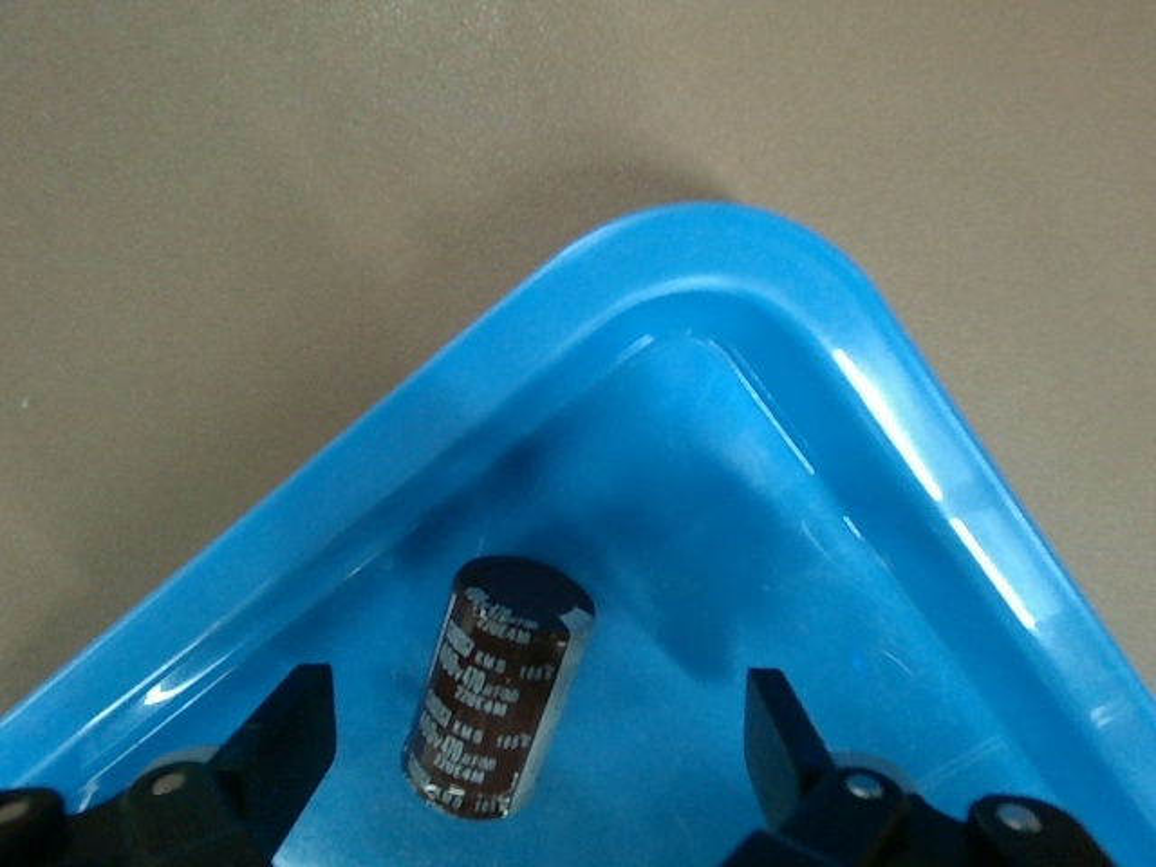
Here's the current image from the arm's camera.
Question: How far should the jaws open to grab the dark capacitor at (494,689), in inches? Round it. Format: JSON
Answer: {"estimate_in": 1}

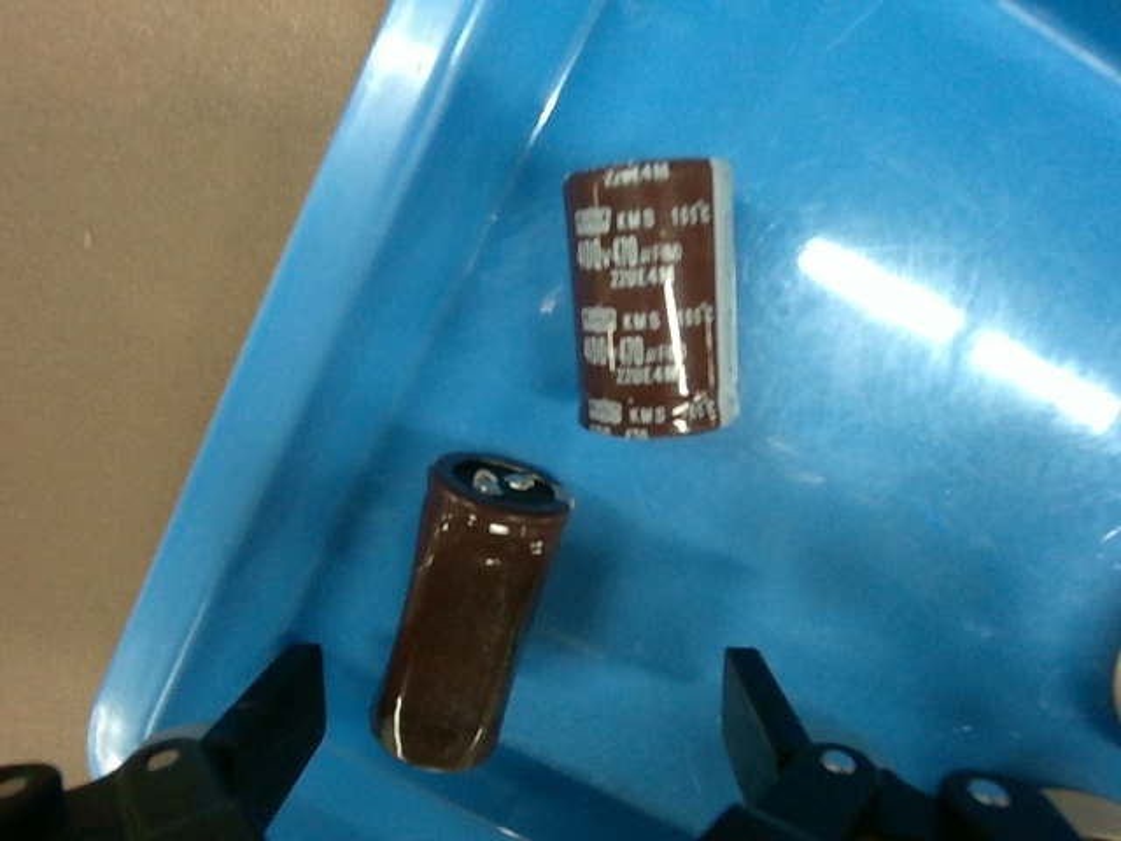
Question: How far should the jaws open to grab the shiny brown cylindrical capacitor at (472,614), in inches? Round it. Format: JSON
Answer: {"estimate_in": 1}

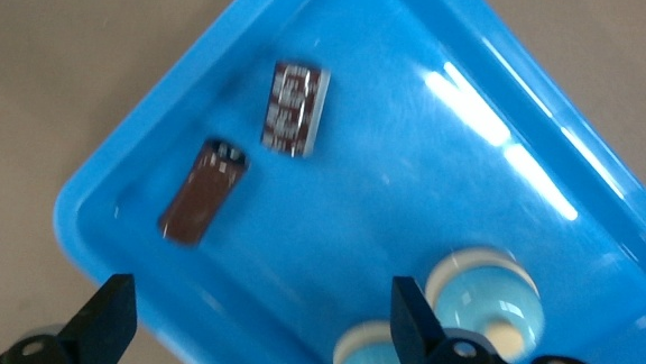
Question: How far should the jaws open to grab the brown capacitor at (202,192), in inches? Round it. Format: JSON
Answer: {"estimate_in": 1}

